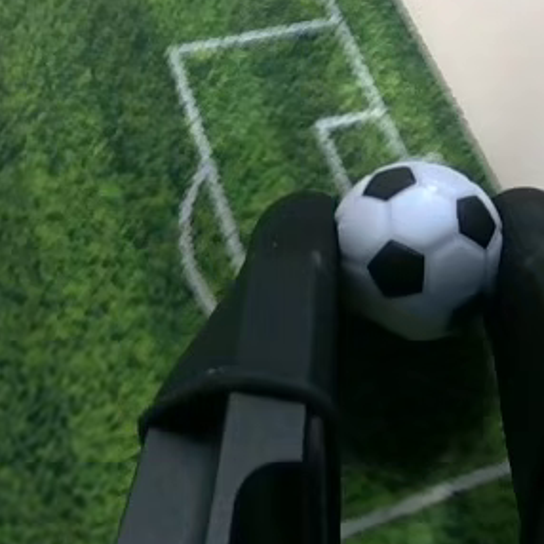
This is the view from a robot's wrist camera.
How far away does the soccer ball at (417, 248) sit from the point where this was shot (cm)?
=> 8.3
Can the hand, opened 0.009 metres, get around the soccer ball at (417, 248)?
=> no
